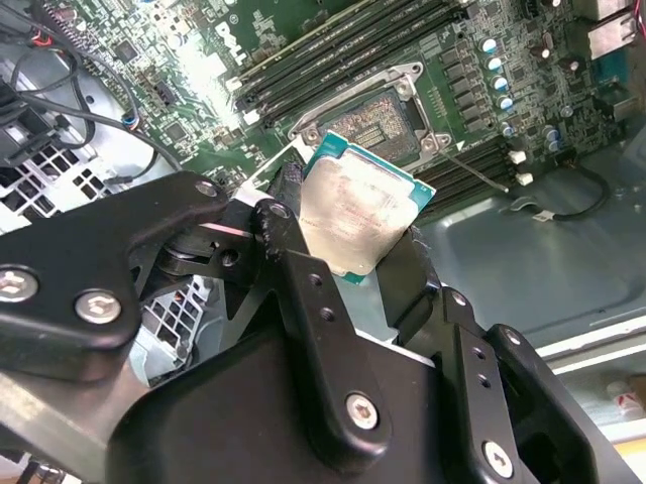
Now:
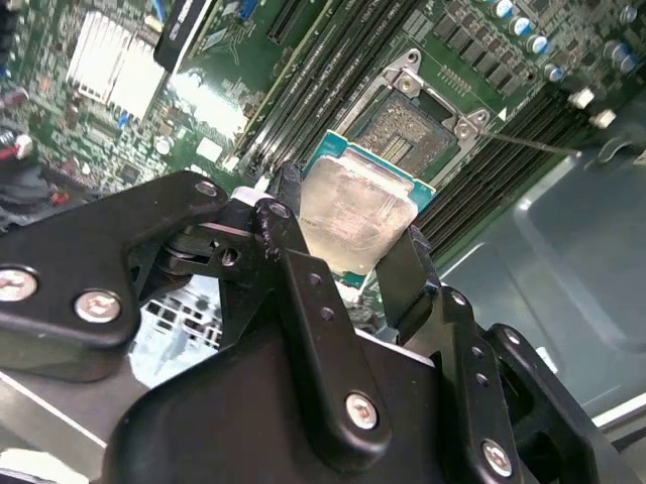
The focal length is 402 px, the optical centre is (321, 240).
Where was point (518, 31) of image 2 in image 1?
[496, 86]
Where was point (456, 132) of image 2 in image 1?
[422, 143]
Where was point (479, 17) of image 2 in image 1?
[475, 62]
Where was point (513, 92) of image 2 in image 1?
[474, 131]
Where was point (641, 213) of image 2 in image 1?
[525, 253]
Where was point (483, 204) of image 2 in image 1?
hidden
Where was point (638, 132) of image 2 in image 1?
[542, 198]
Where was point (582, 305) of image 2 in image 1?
hidden
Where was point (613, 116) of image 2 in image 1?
[531, 179]
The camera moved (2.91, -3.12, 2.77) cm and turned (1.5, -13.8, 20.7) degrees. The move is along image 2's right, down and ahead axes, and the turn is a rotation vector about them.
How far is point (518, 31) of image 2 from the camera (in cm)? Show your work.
In image 1: (496, 86)
Lens distortion: small
With the camera's turn undone = (496, 86) rotated by (-1.5, 13.8, -20.7) degrees = (545, 3)
Disparity in y = 3 - 31 = -28 px
Pixels from centre = 3 - 240 = -237 px
Depth = (focal length * move down - pixels from centre * move ahead) / disparity = (402 * (-3.12) - (-237) * 2.77) / (-28) = (-1254.24 - (-656.49)) / (-28) = -597.75 / (-28) = 21.3 cm
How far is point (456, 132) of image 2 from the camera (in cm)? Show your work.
In image 1: (422, 143)
Lens distortion: small
With the camera's turn undone = (422, 143) rotated by (-1.5, 13.8, -20.7) degrees = (486, 97)
Disparity in y = 97 - 132 = -35 px
Pixels from centre = 97 - 240 = -143 px
Depth = (focal length * move down - pixels from centre * move ahead) / disparity = (402 * (-3.12) - (-143) * 2.77) / (-35) = (-1254.24 - (-396.11)) / (-35) = -858.13 / (-35) = 24.5 cm
